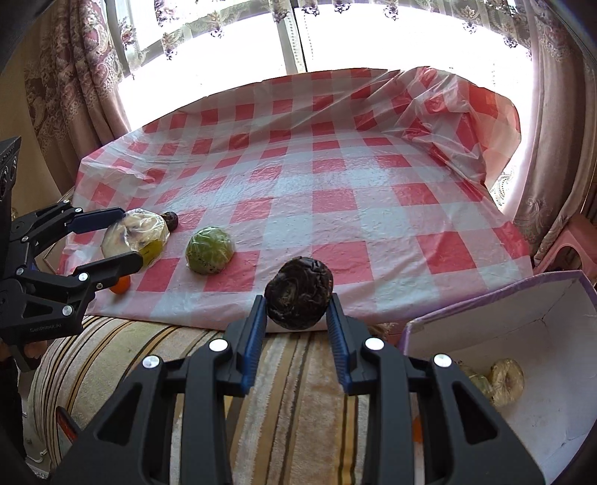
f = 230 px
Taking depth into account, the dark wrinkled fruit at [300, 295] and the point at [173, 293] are 18.7 centimeters apart.
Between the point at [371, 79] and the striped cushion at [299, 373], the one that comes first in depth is the striped cushion at [299, 373].
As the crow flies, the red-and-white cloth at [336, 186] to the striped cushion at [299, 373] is 25.5 centimeters.
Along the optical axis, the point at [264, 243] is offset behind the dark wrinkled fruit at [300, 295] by 15.0 centimeters.
